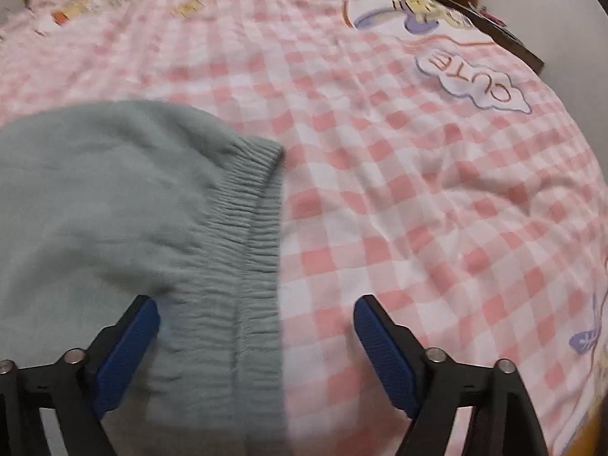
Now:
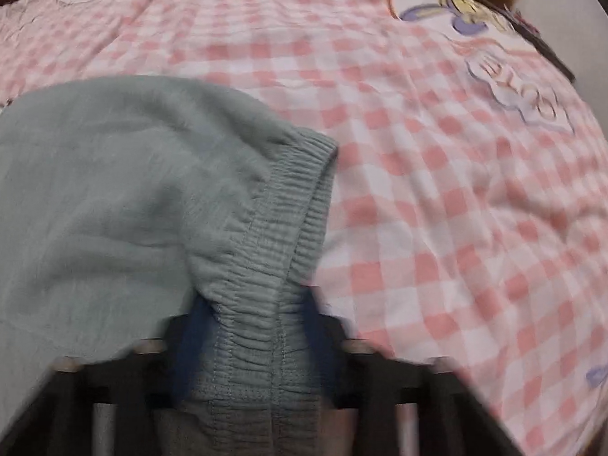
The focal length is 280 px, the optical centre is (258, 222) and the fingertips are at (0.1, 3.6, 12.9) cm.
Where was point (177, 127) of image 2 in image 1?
[143, 145]
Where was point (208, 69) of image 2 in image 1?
[172, 90]
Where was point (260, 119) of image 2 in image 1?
[213, 132]
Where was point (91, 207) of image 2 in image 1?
[70, 219]
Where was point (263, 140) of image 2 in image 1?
[215, 152]
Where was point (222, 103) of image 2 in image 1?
[181, 121]
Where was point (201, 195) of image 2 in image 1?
[164, 203]
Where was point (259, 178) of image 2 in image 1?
[212, 186]
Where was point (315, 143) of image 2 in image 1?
[260, 151]
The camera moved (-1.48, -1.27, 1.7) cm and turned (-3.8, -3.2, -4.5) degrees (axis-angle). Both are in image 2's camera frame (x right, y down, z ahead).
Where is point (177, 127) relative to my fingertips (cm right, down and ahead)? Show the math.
In image 1: (143, 145)
Lens distortion: too large to triangulate
Depth by eye ≈ 15.8 cm
Right of the camera ≈ -4.9 cm
Down from the camera ≈ -5.8 cm
Offset = (right, down, depth) − fingertips = (-4.9, -5.8, 15.8) − (0.1, 3.6, 12.9) = (-5.0, -9.4, 2.9) cm
Is that point where the fingertips would close? no
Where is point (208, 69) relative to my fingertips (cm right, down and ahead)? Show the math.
In image 1: (172, 90)
Lens distortion: too large to triangulate
Depth by eye ≈ 19.4 cm
Right of the camera ≈ -3.9 cm
Down from the camera ≈ -12.1 cm
Offset = (right, down, depth) − fingertips = (-3.9, -12.1, 19.4) − (0.1, 3.6, 12.9) = (-4.0, -15.7, 6.5) cm
Is that point where the fingertips would close? no
